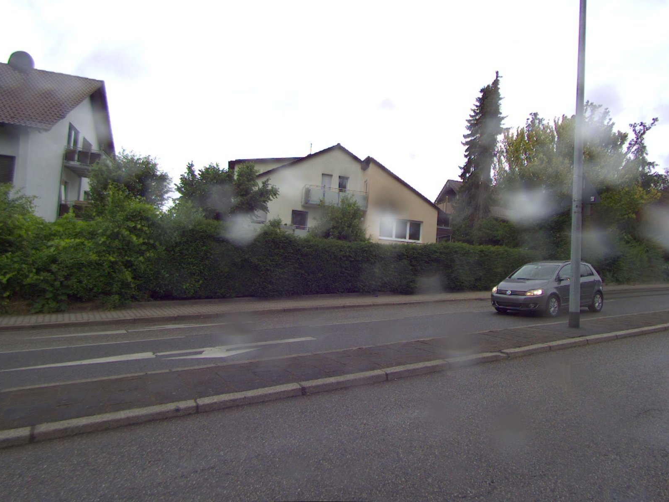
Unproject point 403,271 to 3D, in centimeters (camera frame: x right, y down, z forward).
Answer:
(306, 86, 1847)

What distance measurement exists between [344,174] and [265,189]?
7.33 m

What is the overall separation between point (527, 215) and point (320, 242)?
1489 centimetres

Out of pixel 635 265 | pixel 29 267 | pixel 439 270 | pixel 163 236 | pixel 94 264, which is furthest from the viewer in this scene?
pixel 635 265

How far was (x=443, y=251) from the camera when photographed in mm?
19968

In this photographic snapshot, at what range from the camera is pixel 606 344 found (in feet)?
24.8

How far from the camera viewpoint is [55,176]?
21238 millimetres

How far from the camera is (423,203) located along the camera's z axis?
98.0 ft

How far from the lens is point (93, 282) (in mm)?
11849

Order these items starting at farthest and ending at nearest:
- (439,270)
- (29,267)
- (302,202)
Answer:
1. (302,202)
2. (439,270)
3. (29,267)

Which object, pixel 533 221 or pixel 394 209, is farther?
pixel 394 209

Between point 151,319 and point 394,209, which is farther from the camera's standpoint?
point 394,209

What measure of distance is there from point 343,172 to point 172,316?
20908mm

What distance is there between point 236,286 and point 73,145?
54.9 feet

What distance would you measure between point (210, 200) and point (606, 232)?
2761cm

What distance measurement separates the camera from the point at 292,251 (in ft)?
51.2

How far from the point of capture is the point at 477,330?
7.88 m

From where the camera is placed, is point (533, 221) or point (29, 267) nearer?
point (29, 267)

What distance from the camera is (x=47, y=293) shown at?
36.9 feet

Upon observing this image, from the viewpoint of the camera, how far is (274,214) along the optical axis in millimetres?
28626

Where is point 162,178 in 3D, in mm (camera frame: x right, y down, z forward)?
(-7076, -2861, 16728)

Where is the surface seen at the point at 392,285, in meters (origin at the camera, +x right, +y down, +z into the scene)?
(2.55, 1.44, 18.23)

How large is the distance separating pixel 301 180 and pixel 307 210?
2101 millimetres
